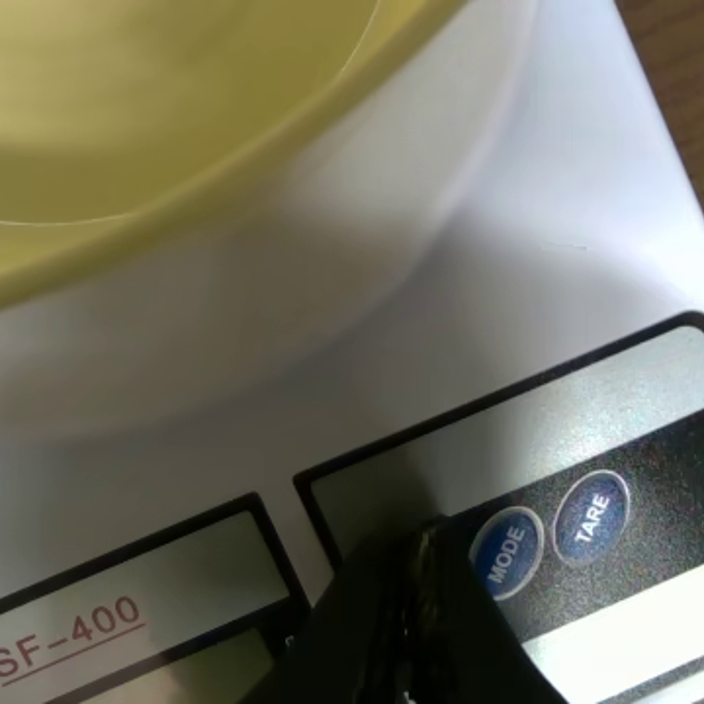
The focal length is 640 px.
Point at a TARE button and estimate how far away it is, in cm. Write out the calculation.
Position in the image: (593, 511)
Opposite edges: (558, 550), (624, 484)
Size in pixels = sqrt((624 - 558)^2 + (550 - 484)^2) = 93 px
Physical size: about 1.4 cm
Depth = focal length * physical size / size in pixels = 640 * 1.4 / 93 = 9.6 cm
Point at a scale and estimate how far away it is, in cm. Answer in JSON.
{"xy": [532, 403], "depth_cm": 9.5}
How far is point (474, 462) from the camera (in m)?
0.095
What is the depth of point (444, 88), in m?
0.090
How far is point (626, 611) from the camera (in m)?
0.100
